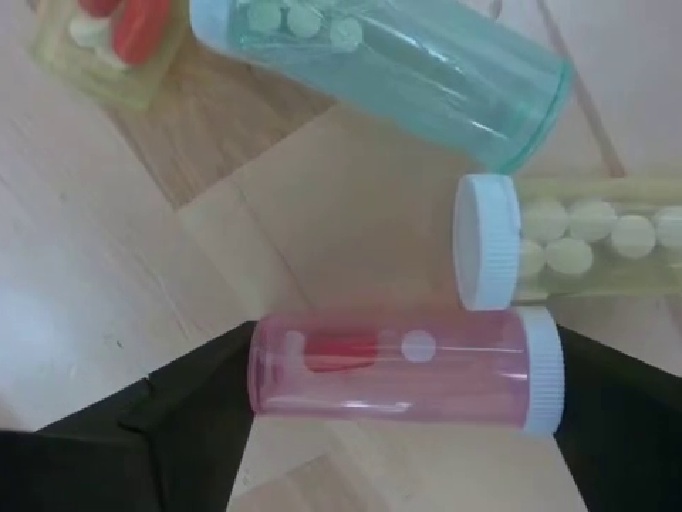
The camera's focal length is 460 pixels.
Measure the straight-line distance from the spot at pixel x=593, y=302 to the spot at pixel x=371, y=215. [cm] Just the number.
5.6
Work out how far the spot at pixel x=233, y=155 is from the camera's viewpoint. [cm] Just the number.
10.4
how far apart the spot at pixel x=240, y=391 and the spot at pixel x=628, y=90
[cm] Just the number.
9.9
